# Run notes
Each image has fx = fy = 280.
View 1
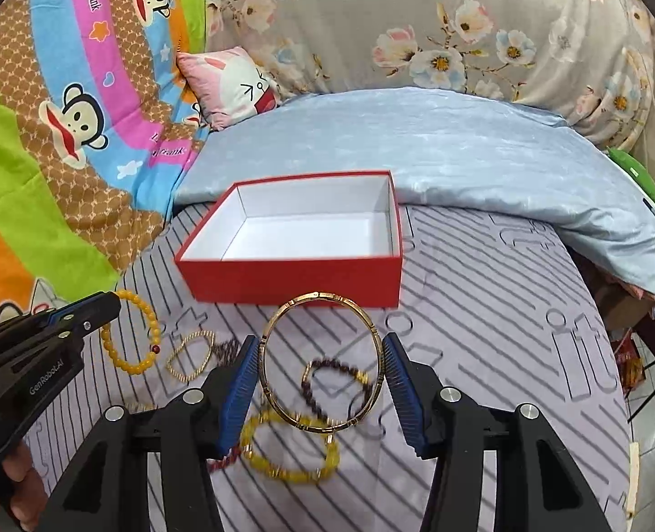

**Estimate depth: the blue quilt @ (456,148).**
0.496 m

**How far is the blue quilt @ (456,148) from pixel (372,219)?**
0.285 m

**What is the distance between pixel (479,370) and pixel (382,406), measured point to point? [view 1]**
0.090 m

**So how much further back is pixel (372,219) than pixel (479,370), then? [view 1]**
0.185 m

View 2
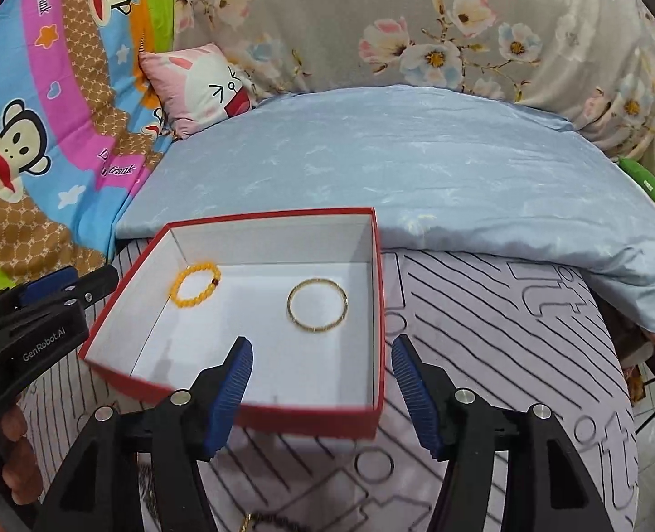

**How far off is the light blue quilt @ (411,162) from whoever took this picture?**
0.398 m

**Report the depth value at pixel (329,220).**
0.264 m

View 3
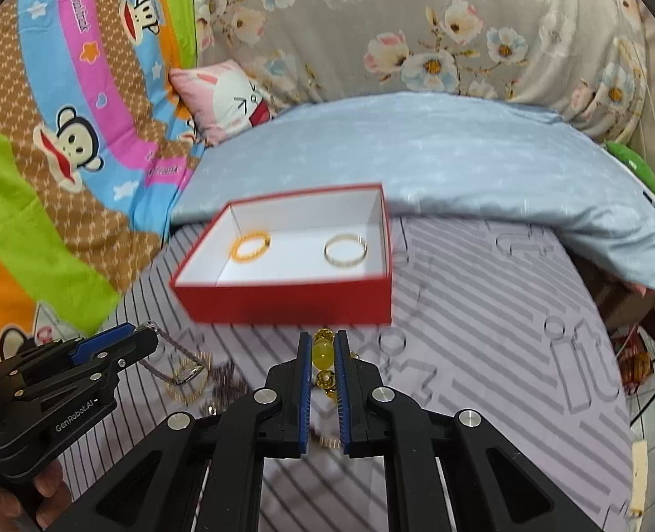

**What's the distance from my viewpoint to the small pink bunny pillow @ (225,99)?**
0.825 m

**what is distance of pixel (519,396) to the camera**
0.178 m

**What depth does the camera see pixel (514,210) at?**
0.346 m

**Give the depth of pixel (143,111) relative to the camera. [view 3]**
0.586 m

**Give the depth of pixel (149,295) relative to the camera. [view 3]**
0.364 m

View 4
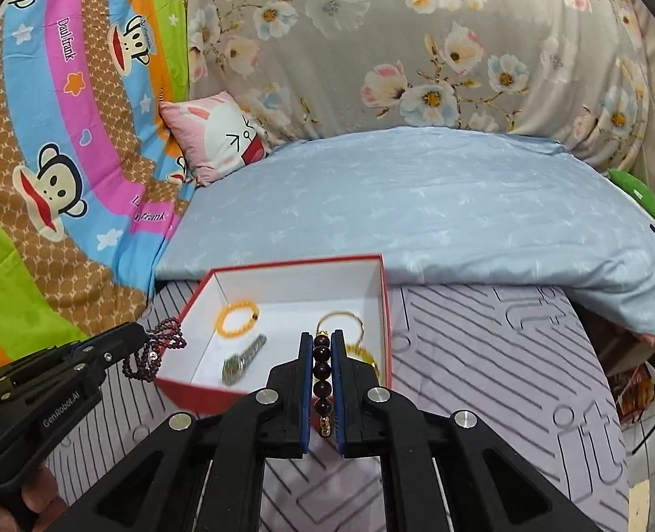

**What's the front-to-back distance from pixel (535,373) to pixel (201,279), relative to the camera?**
0.223 m

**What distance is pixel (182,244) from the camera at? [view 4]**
0.510 m

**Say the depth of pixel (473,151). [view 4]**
0.750 m

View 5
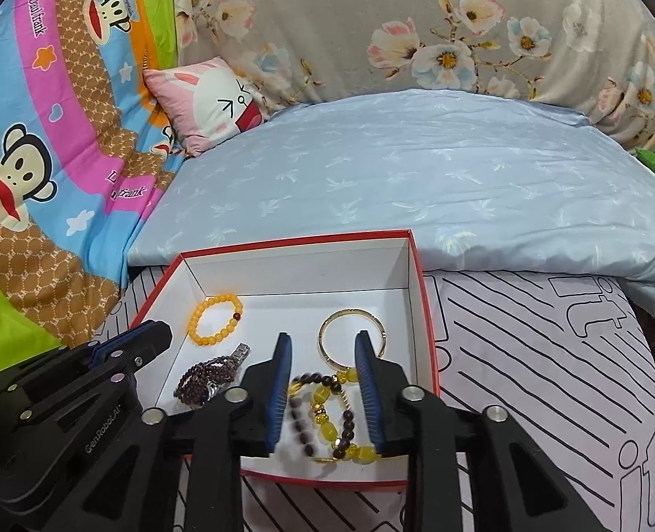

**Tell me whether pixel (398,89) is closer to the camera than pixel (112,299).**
no

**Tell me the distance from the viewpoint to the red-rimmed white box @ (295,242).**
0.244 m

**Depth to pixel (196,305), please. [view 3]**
0.282 m

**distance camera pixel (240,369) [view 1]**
0.088 m

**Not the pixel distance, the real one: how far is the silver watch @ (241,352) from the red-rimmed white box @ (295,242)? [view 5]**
0.108 m

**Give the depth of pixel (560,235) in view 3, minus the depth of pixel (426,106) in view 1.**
-0.456 m

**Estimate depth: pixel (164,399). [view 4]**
0.266 m

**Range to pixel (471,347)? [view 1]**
0.223 m

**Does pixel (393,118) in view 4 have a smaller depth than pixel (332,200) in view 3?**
no

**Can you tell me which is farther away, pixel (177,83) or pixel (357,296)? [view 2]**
pixel (177,83)

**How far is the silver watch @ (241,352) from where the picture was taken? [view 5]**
0.229 m

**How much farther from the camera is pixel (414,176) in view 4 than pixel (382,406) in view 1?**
0.417 m

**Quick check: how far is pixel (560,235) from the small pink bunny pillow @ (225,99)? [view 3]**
1.035 m

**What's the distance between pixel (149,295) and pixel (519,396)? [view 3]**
0.475 m

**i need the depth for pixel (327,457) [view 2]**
0.155 m

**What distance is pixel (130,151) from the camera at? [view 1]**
0.503 m

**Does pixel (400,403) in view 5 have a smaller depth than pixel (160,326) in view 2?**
yes

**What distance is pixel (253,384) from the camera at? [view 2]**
0.200 m

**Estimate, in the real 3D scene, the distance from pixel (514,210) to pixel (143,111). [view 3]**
0.907 m

